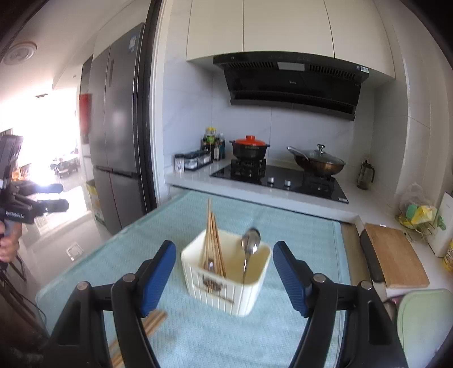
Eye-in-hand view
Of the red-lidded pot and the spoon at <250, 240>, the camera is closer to the spoon.
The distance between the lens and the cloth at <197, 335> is 26.4 centimeters.
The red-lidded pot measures 20.7 centimeters across.
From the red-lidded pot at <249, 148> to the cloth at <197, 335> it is 90.3 centimeters.
